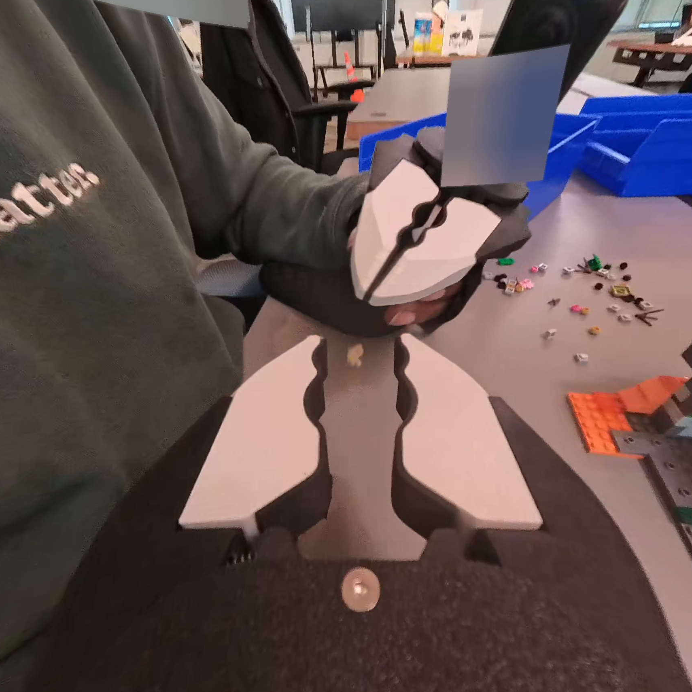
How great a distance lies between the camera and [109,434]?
0.580 feet

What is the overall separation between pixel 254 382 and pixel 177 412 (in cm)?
14.1

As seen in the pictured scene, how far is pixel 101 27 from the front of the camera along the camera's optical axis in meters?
0.204

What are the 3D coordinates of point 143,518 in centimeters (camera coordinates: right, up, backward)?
(-3.9, -3.3, -6.3)

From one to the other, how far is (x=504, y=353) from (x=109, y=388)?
278 mm

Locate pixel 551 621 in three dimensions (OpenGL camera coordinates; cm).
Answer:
(2.9, -3.9, -4.3)

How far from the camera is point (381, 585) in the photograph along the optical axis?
4.8cm

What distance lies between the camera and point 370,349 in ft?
0.936

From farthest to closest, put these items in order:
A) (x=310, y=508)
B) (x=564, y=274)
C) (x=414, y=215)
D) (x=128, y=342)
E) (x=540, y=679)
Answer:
(x=564, y=274)
(x=128, y=342)
(x=414, y=215)
(x=310, y=508)
(x=540, y=679)

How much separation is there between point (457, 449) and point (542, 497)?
0.063 feet

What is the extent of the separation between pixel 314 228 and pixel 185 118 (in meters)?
0.134

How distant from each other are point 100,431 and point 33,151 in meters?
0.131

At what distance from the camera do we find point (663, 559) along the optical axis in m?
0.156

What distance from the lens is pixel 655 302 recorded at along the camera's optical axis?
311 mm

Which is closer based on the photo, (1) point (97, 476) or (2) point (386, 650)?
(2) point (386, 650)

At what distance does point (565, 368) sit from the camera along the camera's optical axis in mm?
256

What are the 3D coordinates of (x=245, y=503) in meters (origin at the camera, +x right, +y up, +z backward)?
(-0.020, -0.032, -0.065)

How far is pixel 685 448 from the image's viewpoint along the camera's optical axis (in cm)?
19.4

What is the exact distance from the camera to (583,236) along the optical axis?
1.378 ft

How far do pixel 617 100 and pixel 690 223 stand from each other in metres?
0.310

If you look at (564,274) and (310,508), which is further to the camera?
(564,274)

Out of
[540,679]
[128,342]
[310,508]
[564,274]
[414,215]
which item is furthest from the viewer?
[564,274]
